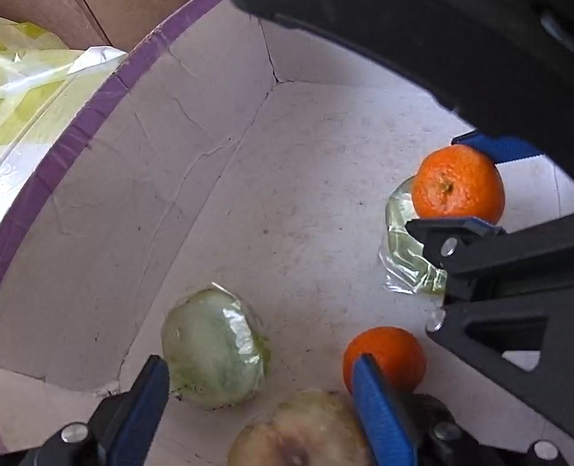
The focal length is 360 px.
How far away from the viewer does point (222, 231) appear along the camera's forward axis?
0.756 feet

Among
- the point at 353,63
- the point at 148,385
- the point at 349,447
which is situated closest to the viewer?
the point at 148,385

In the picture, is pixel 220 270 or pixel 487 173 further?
pixel 220 270

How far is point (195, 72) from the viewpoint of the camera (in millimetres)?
207

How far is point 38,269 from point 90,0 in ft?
1.788

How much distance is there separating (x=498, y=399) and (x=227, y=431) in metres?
0.141

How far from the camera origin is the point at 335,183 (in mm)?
233

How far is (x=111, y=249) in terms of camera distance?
0.569ft

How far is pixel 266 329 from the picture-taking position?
189 mm

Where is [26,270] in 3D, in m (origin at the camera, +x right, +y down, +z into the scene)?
(-0.111, 0.013, 0.124)

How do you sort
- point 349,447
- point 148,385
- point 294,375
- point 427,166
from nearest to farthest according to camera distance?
point 148,385 → point 349,447 → point 427,166 → point 294,375

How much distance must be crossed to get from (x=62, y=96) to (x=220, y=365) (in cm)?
17.6

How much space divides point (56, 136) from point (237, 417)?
0.168 m

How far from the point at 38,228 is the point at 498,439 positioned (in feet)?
0.775

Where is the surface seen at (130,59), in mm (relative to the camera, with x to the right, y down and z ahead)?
(-79, -94, 161)

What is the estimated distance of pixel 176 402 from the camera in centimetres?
17.4

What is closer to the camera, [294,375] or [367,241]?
[294,375]

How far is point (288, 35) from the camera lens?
0.262m

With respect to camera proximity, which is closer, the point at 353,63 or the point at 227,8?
the point at 227,8

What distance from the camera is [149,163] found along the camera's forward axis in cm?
19.0

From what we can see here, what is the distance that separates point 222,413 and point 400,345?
0.097 metres

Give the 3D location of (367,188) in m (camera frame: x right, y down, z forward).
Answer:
(0.052, -0.029, 0.226)

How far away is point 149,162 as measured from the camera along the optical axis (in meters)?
0.190
